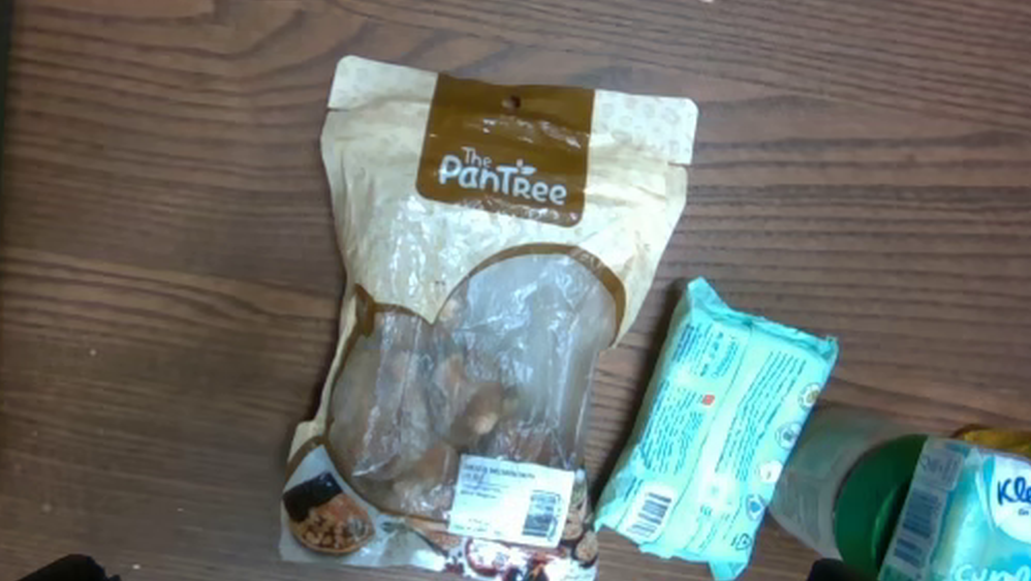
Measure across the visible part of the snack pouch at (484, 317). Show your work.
Actual size: about 21.4 cm
Edge pixels: (452, 572), (514, 88)
Size in the image = sqrt((514 - 452)^2 + (572 - 88)^2) = 488 px
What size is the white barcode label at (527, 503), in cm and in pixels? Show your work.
Actual size: about 4.8 cm
Edge pixels: (456, 493), (566, 509)
Size in the image = sqrt((566 - 456)^2 + (509 - 493)^2) = 111 px
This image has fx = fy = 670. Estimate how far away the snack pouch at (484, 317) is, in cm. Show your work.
Distance from the camera = focal length * actual size / size in the image = 670 * 21.4 / 488 = 29.4 cm
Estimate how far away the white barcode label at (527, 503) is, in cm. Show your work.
Distance from the camera = focal length * actual size / size in the image = 670 * 4.8 / 111 = 29.0 cm
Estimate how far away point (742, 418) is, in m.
0.30
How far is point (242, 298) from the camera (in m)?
0.31
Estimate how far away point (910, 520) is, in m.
0.23
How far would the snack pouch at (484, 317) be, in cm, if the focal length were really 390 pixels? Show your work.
Distance from the camera = focal length * actual size / size in the image = 390 * 21.4 / 488 = 17.1 cm
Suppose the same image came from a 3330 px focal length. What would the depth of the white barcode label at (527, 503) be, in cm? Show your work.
Distance from the camera = focal length * actual size / size in the image = 3330 * 4.8 / 111 = 144.0 cm
